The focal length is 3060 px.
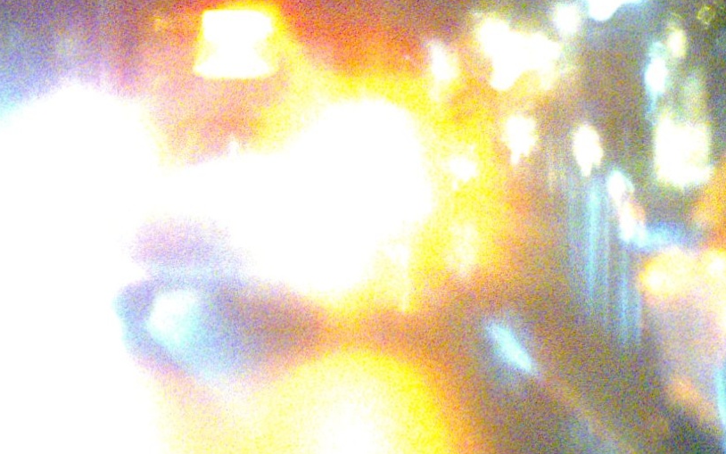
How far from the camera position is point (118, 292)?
726 inches

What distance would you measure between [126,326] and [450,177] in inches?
86.5

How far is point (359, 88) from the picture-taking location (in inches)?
723

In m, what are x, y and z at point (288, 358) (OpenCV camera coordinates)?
(-0.44, 0.77, 18.17)

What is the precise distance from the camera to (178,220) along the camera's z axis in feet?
60.1

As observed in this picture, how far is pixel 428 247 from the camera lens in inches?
721

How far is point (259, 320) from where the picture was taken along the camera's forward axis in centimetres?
1839

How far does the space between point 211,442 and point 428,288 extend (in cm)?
524

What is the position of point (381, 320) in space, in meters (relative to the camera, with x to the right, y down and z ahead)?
(0.11, 0.55, 18.28)

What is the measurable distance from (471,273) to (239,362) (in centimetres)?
407

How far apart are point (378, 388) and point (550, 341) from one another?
97.0 inches

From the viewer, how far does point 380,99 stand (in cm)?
1836

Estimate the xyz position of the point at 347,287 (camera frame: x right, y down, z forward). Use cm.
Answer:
(-9, 36, 1825)

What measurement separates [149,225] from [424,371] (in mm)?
2125

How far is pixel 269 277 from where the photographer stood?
60.2 ft

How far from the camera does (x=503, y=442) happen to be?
13276 millimetres

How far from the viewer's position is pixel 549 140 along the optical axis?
140 feet
